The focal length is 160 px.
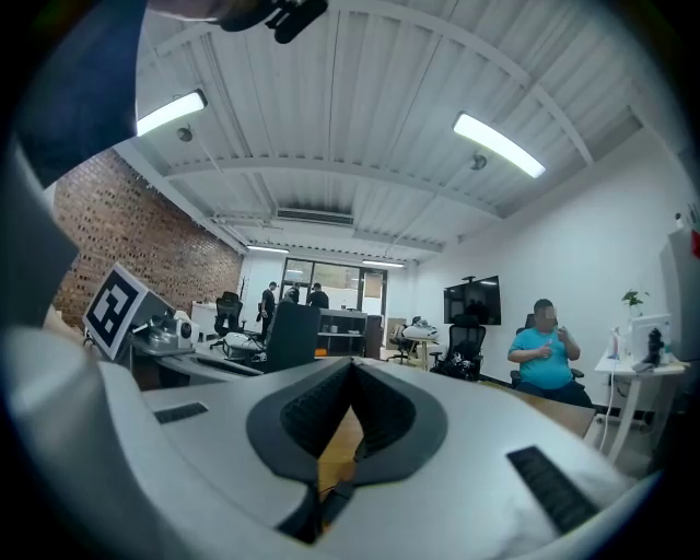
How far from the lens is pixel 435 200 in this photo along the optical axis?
2.29m

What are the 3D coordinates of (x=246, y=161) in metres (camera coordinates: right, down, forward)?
(-1.381, -1.537, 1.689)

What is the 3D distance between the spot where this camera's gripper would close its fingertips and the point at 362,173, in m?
2.20

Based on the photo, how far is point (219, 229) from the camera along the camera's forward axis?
311.7cm

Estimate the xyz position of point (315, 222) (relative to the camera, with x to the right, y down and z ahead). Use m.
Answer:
(-0.618, -0.952, 2.736)

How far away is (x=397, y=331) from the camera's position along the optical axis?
3.42 meters

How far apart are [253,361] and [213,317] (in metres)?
2.46

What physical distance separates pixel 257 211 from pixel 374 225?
7.914ft

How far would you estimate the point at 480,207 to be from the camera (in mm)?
2014

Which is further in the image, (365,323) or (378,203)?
(378,203)

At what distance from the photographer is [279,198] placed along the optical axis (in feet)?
8.68

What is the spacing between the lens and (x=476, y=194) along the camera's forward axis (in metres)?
1.96

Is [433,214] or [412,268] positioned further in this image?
[412,268]

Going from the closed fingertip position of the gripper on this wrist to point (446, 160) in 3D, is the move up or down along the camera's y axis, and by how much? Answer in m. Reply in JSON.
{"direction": "up", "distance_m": 1.464}

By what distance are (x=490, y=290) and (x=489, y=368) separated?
123.4 centimetres

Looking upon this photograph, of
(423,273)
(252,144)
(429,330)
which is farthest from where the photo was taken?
(423,273)

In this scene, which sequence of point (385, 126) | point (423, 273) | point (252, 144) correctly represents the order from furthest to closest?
point (423, 273), point (252, 144), point (385, 126)

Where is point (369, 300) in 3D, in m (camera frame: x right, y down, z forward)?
(0.481, 0.612, 4.370)

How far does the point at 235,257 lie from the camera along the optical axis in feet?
13.68

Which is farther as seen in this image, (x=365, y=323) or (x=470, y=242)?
(x=470, y=242)

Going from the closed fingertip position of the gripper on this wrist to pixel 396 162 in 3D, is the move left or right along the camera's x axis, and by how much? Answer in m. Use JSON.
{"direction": "right", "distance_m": 0.570}

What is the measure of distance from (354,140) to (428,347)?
3.48 m

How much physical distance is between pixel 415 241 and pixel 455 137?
2.55 meters

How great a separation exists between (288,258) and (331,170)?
313.6 centimetres

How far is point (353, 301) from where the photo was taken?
14.300ft

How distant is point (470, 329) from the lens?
73.01 inches

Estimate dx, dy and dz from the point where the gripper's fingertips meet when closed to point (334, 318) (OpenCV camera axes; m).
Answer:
(-0.227, 0.514, 2.101)
